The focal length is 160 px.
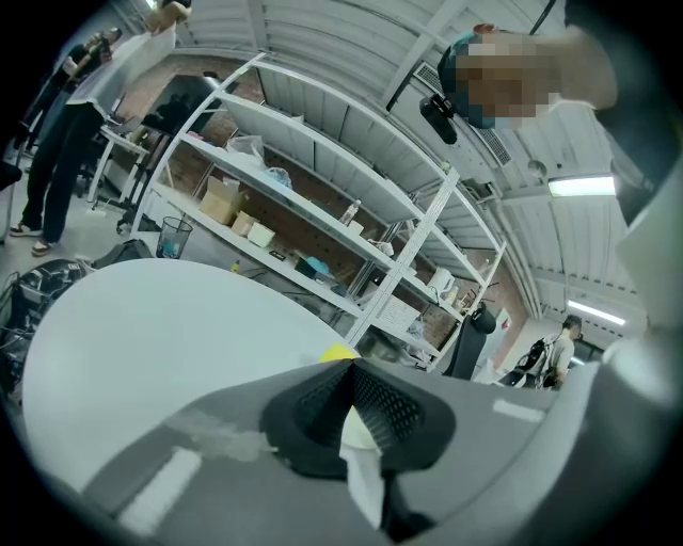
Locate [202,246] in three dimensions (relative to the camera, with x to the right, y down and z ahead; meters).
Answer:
(-1.414, -0.284, 1.280)

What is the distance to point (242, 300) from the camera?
301 mm

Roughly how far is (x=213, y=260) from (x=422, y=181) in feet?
6.93

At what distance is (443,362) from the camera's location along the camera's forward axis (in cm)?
184.8

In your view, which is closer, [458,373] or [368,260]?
[458,373]

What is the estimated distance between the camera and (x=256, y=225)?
0.94m

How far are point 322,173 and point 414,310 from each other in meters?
1.46

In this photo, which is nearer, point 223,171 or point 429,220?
point 429,220

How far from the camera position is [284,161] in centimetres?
133.5

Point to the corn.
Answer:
[338,352]

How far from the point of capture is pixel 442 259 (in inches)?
60.06

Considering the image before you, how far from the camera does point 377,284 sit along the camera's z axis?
4.976 feet

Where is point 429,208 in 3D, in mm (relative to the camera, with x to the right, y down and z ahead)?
(620, -492, 1053)

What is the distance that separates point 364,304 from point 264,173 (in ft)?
3.83

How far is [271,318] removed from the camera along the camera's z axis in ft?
1.03

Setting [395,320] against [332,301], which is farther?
[395,320]

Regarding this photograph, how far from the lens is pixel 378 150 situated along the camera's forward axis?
1212 mm

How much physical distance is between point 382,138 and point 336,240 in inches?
39.37
